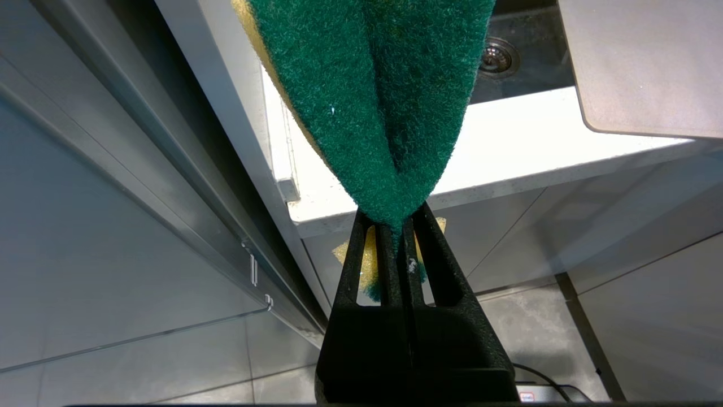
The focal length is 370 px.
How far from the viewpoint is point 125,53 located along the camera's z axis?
17.0 cm

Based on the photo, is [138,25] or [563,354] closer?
[138,25]

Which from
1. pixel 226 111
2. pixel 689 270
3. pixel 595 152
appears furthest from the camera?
pixel 689 270

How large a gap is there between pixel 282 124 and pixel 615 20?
46.4 centimetres

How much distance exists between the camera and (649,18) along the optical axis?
18.82 inches

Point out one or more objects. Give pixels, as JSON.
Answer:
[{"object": "soft sponge", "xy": [373, 95]}]

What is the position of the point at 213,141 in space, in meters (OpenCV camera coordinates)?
(-0.109, -0.051, 0.265)

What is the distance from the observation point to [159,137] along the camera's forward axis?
0.684 feet

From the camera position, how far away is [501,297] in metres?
1.173

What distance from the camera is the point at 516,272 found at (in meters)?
0.937

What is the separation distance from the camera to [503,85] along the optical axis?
72.0 centimetres

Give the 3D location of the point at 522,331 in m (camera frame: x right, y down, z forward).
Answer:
(0.488, 0.371, 1.123)

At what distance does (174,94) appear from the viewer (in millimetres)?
214

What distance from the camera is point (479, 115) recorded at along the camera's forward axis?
405mm

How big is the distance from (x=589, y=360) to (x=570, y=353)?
54 millimetres

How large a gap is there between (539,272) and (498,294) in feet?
0.662

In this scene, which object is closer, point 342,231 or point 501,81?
point 342,231

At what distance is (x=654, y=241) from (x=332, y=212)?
749 mm
